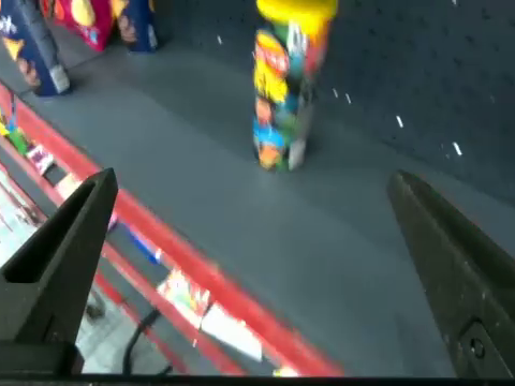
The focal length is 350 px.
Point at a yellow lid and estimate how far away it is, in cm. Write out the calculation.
Position in the image: (313, 17)
Endpoints: (265, 18), (333, 18)
Apparent span = 333 - 265 = 68 px
Actual span: about 5.7 cm
Distance = focal length * actual span / apparent span = 350 * 5.7 / 68 = 29.3 cm
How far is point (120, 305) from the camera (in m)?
1.199
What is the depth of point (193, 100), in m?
0.554
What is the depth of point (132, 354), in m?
1.207
